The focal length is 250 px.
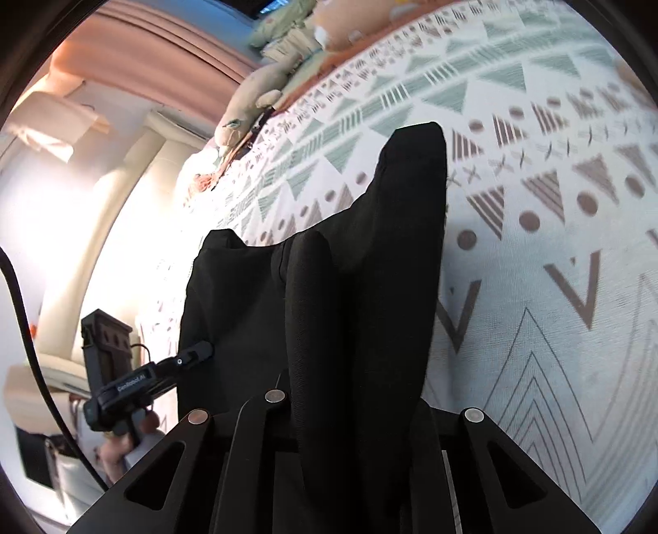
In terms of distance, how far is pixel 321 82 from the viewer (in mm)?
522

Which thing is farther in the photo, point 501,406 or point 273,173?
point 273,173

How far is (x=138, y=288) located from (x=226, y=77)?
132.6 cm

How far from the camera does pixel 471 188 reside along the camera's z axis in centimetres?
14.8

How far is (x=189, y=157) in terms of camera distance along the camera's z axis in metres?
1.387

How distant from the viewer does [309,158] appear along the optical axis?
1.202 ft

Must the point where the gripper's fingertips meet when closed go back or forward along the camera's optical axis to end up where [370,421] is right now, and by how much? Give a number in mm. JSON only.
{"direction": "back", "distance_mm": 64}

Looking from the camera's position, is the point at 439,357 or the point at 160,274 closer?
the point at 439,357

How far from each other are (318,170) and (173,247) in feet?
2.823

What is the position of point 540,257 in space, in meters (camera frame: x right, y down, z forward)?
(0.113, -0.012, 0.102)

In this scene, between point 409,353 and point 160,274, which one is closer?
point 409,353

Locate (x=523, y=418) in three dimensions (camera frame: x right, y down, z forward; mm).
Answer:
(92, 67, 82)

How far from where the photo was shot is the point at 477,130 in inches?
6.26

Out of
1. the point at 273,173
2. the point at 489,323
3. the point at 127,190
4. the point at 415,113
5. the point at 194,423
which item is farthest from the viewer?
the point at 127,190

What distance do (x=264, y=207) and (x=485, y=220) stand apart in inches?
14.03

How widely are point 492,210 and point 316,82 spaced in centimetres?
69.9

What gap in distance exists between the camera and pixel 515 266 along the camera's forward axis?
0.112m

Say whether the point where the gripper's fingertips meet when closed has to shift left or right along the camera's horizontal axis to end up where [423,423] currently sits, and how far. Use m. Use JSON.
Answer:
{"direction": "right", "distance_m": 0.027}

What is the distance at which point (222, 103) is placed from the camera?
124.8 centimetres

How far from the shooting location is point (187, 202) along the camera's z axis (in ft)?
3.197

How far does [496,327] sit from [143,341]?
3.741 feet

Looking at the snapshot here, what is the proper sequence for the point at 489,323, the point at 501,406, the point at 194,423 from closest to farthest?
the point at 194,423 → the point at 501,406 → the point at 489,323

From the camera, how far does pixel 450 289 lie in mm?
138

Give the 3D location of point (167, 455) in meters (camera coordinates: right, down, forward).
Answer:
(-0.046, 0.049, 0.046)

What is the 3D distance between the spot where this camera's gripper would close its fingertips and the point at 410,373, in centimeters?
6.5

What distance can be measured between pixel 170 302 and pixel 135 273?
0.574 meters

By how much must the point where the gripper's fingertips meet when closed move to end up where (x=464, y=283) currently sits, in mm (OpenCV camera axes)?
(75, -35, 3)
